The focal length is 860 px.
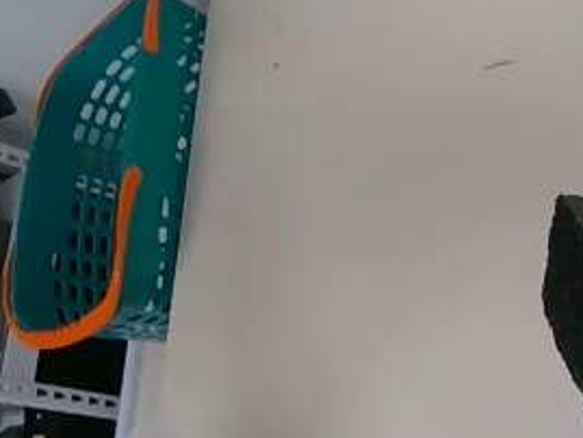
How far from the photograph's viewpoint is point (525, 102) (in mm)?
511

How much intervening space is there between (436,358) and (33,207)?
0.612 m

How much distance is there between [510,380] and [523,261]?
0.068 metres

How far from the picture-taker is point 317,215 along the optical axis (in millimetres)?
645

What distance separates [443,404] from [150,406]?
38.8 centimetres

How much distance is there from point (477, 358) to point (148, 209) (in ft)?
1.298

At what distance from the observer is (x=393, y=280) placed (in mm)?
561

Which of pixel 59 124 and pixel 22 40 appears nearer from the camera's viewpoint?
pixel 59 124

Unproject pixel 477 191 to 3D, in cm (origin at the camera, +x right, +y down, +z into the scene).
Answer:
(11.5, -1.7, 52.3)

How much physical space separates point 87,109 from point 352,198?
555mm

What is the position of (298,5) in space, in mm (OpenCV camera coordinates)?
(6, -186, 749)

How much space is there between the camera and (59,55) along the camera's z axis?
131.2 cm

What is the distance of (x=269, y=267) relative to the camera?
26.66 inches

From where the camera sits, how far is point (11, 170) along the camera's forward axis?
1438mm

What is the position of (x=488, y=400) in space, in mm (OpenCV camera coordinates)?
(111, 102, 475)

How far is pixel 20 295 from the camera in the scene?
3.040 ft

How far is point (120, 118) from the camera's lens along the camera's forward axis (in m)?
1.067

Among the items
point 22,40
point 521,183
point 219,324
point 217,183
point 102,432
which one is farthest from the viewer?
point 102,432

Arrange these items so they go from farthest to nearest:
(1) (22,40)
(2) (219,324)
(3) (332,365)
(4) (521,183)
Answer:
(1) (22,40) → (2) (219,324) → (3) (332,365) → (4) (521,183)

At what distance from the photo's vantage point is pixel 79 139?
1050mm

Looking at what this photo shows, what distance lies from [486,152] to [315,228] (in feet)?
0.536

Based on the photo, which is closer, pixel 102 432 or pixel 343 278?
pixel 343 278
